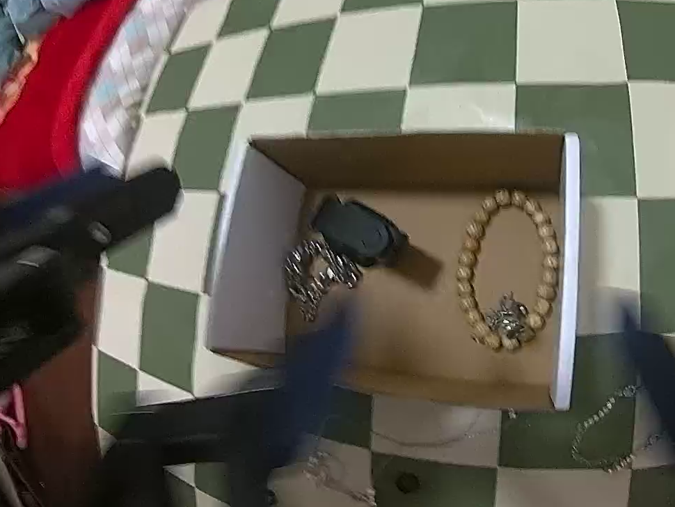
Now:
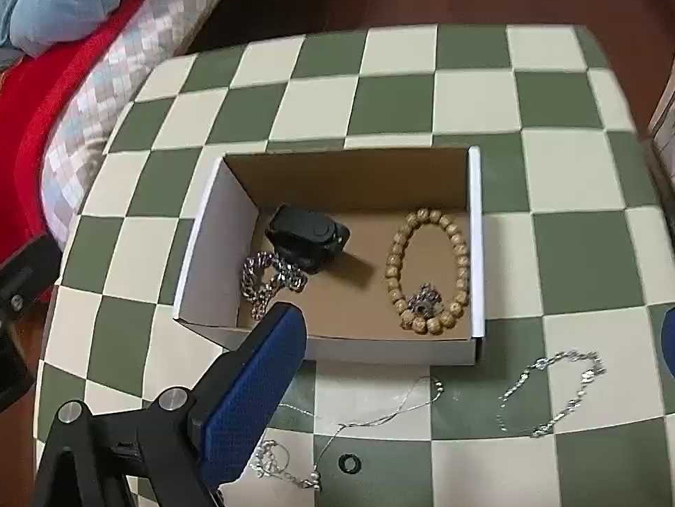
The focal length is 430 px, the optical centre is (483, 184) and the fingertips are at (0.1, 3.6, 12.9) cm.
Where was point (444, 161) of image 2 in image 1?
[531, 144]
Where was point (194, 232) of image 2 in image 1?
[223, 234]
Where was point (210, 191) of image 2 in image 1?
[237, 184]
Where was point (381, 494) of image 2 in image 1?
out of view
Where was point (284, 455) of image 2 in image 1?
[339, 467]
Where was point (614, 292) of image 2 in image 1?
out of view
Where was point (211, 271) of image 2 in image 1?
[249, 275]
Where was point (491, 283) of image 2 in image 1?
[584, 291]
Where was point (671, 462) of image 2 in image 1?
out of view
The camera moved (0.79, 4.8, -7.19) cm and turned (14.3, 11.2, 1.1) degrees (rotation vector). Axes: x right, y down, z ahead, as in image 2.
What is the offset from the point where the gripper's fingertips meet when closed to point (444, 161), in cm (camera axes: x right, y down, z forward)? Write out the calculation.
Same point in image 1: (531, 144)
Lens distortion: small
Corrected for the turn = (531, 144) rotated by (-14.3, -11.2, -1.1) degrees = (447, 252)
Shift in y = 252 - 161 = 91 px
Pixels from centre = 252 - 184 = 68 px
Depth = (focal length * move down - pixels from centre * move ahead) / shift = (430 * 4.8 - 68 * (-7.19)) / 91 = (2064 - (-488.92)) / 91 = 2552.92 / 91 = 28.1 cm
Right of the camera = (x - centre x) * depth / focal length = (444 - 483) * 28.1 / 430 = -2.5 cm
Down from the camera = (y - centre y) * depth / focal length = (161 - 184) * 28.1 / 430 = -1.5 cm
From the fingertips = (right, down, depth) - fingertips = (-2.5, -1.5, 28.1) - (0.1, 3.6, 12.9) = (-2.6, -5.1, 15.2) cm
Would the fingertips close on that exact spot? no
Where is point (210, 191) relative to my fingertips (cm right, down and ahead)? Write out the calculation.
Same point in image 1: (237, 184)
Lens distortion: noticeable, but triangulation still works here
Corrected for the turn = (237, 184) rotated by (-14.3, -11.2, -1.1) degrees = (98, 309)
Shift in y = 309 - 191 = 118 px
Pixels from centre = 309 - 184 = 125 px
Depth = (focal length * move down - pixels from centre * move ahead) / shift = (430 * 4.8 - 125 * (-7.19)) / 118 = (2064 - (-898.75)) / 118 = 2962.75 / 118 = 25.1 cm
Right of the camera ≈ -18.6 cm
Down from the camera ≈ 0.5 cm
From the fingertips = (right, down, depth) - fingertips = (-18.6, 0.5, 25.1) - (0.1, 3.6, 12.9) = (-18.7, -3.1, 12.2) cm
Would the fingertips close on that exact spot? no
